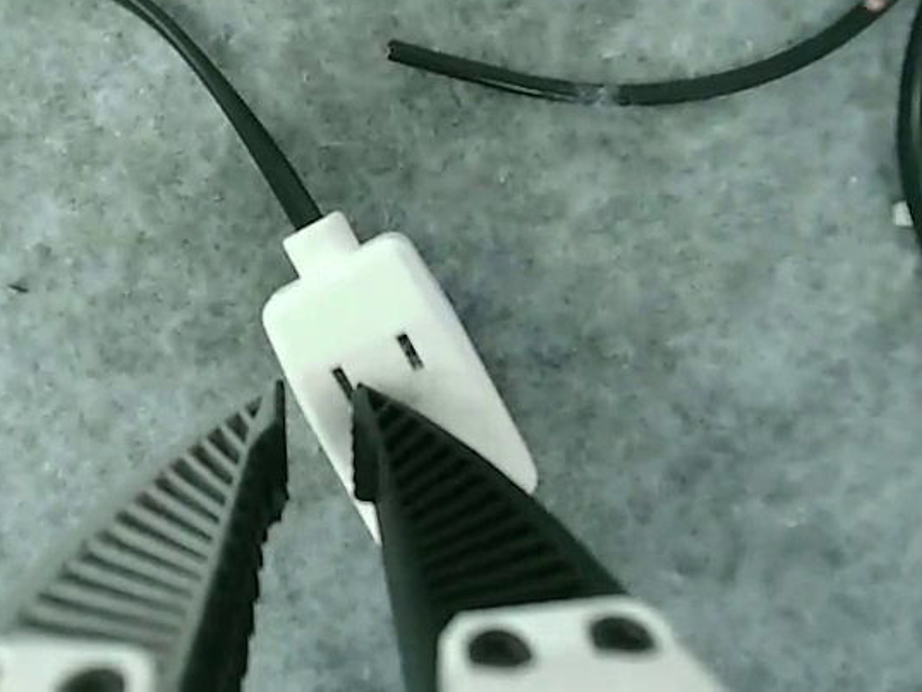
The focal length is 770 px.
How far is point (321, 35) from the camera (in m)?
0.132
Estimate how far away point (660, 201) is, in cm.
13.8
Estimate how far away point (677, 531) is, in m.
0.146
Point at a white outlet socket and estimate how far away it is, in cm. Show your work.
Position in the image: (399, 366)
Edges: (306, 419), (466, 333)
Size in the image = sqrt((466 - 306)^2 + (419 - 333)^2) = 182 px
Real size ≈ 3.1 cm
Distance from the camera = focal length * real size / size in the image = 770 * 3.1 / 182 = 13.1 cm
